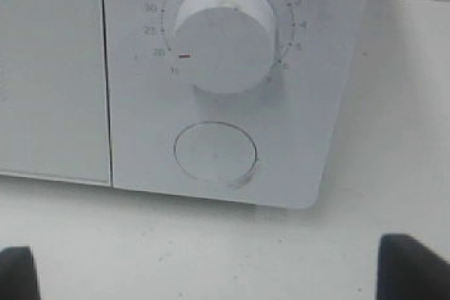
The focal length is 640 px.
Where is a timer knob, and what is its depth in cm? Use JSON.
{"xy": [226, 37], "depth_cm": 21.9}
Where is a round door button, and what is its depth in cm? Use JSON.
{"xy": [217, 155], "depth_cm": 27.3}
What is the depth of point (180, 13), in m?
0.223
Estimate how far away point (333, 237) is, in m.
0.302
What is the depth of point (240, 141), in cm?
26.6
